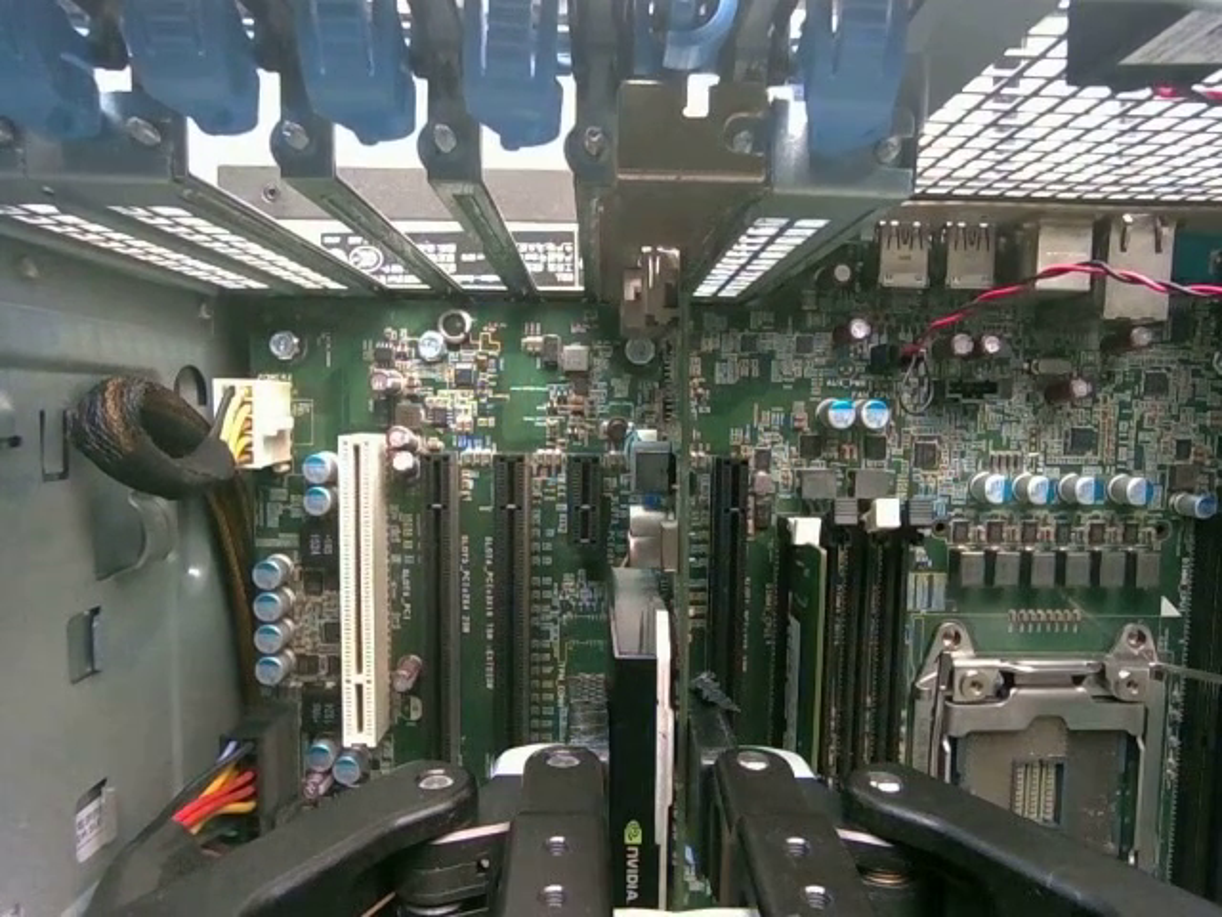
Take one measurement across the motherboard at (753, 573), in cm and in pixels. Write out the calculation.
Physical size ≈ 27.3 cm
Endpoints: (256, 604), (1193, 546)
Apparent size = √((1193 - 256)² + (604 - 546)²) = 939 px
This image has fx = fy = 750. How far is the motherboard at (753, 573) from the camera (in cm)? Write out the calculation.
Depth = focal length · physical size / apparent size = 750 · 27.3 / 939 = 21.8 cm
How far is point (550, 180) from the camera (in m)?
0.21
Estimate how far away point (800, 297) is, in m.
0.21
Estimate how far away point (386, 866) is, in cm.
8.9
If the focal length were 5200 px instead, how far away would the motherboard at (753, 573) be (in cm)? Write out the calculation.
Depth = focal length · physical size / apparent size = 5200 · 27.3 / 939 = 151.2 cm
